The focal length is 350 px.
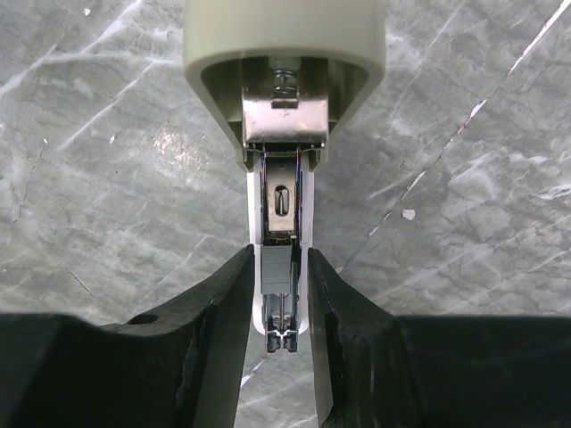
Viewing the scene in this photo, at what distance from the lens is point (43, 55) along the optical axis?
14.3 centimetres

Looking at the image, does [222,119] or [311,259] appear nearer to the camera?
[222,119]

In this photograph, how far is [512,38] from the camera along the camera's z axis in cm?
14.8

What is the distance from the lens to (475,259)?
18.3cm

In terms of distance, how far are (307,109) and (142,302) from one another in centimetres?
15.0

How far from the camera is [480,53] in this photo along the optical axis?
0.490 ft

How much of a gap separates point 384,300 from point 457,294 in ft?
0.132

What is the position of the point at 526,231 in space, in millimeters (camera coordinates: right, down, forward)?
(121, 10, 179)

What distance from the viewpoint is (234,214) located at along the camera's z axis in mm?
170

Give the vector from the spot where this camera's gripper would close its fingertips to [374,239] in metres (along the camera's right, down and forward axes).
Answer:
(0.047, -0.005, 0.028)

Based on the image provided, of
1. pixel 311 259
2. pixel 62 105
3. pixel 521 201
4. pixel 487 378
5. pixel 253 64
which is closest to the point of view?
pixel 487 378

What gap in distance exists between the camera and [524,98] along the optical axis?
0.513ft

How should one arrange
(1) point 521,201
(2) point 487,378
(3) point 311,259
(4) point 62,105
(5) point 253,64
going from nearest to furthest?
(2) point 487,378 < (5) point 253,64 < (3) point 311,259 < (4) point 62,105 < (1) point 521,201

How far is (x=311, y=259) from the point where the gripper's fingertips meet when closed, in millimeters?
25

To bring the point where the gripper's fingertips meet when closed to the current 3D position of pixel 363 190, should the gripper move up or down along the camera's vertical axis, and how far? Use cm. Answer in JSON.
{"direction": "up", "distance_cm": 2.9}

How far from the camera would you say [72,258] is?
17.4 cm

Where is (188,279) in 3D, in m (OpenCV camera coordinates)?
(-0.053, 0.035, 0.181)

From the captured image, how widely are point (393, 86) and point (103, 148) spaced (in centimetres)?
13.1

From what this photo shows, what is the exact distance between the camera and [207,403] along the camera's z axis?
0.240 ft

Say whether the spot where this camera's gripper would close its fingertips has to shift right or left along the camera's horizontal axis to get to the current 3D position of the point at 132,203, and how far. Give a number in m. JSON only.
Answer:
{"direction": "left", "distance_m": 0.070}

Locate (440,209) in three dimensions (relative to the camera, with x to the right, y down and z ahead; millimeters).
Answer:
(73, -1, 173)

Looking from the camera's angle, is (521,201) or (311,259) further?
(521,201)

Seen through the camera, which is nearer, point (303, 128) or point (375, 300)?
point (303, 128)

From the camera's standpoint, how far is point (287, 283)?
0.148 meters

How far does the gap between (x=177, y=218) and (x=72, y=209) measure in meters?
0.050

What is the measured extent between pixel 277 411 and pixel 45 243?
0.526 feet

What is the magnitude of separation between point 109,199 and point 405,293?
15.7cm
